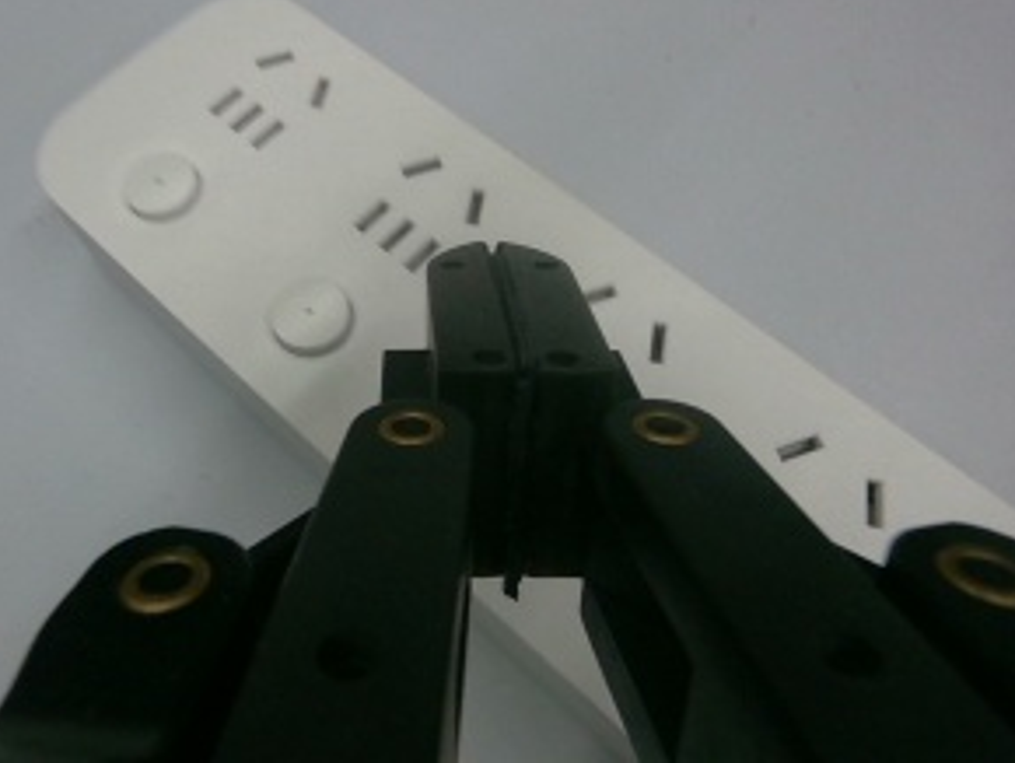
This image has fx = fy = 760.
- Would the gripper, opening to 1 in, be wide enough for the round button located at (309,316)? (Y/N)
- Y
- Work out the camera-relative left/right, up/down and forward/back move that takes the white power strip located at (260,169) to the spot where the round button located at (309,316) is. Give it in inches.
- 0.5 in right, then 1.2 in down, then 0.6 in back
